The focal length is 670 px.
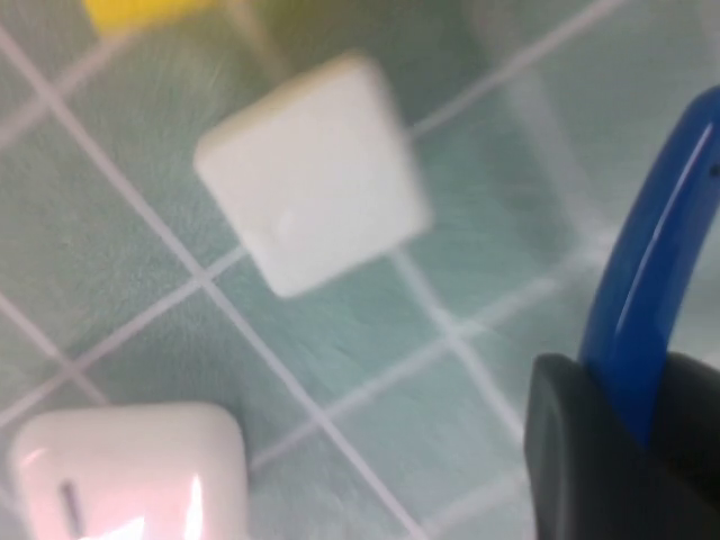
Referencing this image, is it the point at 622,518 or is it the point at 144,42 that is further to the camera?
the point at 144,42

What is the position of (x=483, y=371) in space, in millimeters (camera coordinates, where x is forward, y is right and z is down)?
(262, 51, 36)

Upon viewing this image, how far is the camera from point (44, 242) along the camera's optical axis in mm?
219

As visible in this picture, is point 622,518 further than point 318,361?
No

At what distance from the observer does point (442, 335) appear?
255 mm

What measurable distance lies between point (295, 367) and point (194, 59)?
0.111 metres

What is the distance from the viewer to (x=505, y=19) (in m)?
0.225

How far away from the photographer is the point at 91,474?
23.8 centimetres

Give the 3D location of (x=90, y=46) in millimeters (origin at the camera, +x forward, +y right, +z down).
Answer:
(208, -79, -70)

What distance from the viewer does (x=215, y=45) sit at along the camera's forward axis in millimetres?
214

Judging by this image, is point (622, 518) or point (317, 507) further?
point (317, 507)

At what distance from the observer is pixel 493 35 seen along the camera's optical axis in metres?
0.226

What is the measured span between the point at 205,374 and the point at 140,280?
4.0 centimetres

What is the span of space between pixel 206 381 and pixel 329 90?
110mm

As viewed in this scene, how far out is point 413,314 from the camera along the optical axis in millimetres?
250

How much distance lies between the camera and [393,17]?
21.8 centimetres

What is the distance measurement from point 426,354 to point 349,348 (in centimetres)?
3.0

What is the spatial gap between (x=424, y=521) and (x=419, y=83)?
17.0 cm

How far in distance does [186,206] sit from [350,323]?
7.1cm

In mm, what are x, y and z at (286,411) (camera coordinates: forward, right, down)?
(250, -24, 49)

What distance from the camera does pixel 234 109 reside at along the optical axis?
8.68 inches
